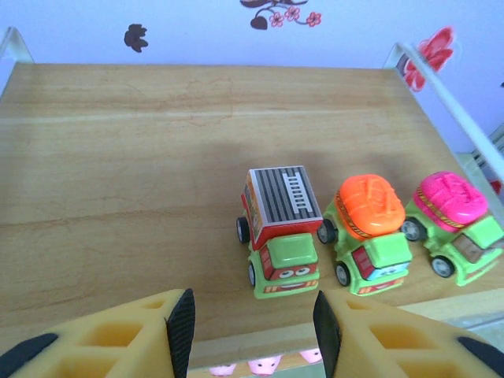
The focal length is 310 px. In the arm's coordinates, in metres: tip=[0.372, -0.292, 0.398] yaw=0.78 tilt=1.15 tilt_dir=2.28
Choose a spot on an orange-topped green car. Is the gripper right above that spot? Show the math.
Orange-topped green car: pixel (365, 216)
Going straight down, the gripper lands at: (236, 322)
Error right in the image ~ 0.049 m
Error up in the image ~ 0.038 m
Image right, in the arm's axes = (cos(yaw), sin(yaw)) = (cos(0.78), sin(0.78)) = (0.711, 0.703)
Image up, in the arm's axes = (-sin(yaw), cos(yaw)) = (-0.703, 0.711)
Move = error right * image right + error up * image up = 0.049 * (0.711, 0.703) + 0.038 * (-0.703, 0.711) = (0.008, 0.061) m
Goal = tip + move = (0.372, -0.292) + (0.008, 0.061) = (0.380, -0.231) m
Length of the move = sqrt(0.008**2 + 0.061**2) = 0.062 m
Lined up (within 0.02 m)? 0.062 >= 0.02, so no
